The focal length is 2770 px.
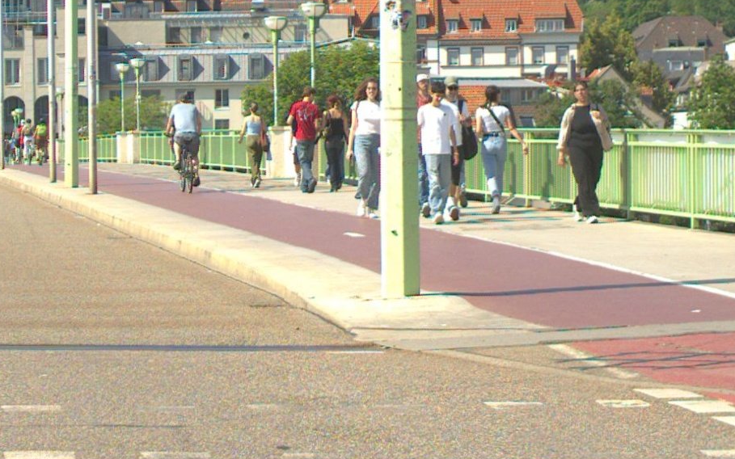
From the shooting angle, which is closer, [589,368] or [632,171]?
[589,368]

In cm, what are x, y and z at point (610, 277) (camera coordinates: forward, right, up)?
(2167, 188, -37)

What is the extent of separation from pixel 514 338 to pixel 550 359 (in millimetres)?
1136

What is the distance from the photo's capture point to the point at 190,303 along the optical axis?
20.9 m

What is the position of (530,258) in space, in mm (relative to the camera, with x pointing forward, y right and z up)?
(23770, 1393, -249)

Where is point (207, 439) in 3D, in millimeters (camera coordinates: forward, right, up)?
(12690, -731, -953)

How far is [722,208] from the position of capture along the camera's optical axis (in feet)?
97.0

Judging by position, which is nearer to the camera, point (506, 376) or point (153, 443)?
point (153, 443)

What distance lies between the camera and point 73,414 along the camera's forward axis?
13443 mm

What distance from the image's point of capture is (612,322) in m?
18.8

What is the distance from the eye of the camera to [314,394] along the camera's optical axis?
48.0 ft

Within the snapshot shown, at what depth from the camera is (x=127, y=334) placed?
60.3 ft

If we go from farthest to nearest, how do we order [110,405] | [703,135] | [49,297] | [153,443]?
[703,135] > [49,297] > [110,405] > [153,443]

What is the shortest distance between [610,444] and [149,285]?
10.6 metres

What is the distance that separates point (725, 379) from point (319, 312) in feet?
16.8

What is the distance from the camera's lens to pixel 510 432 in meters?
13.1

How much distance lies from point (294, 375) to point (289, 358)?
112cm

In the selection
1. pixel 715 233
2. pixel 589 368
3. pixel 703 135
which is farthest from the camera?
pixel 703 135

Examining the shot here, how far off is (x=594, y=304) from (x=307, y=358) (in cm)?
391

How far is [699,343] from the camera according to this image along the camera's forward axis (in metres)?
17.5

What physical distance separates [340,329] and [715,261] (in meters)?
5.11

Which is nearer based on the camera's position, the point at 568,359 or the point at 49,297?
the point at 568,359

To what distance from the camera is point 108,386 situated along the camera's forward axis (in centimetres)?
1490
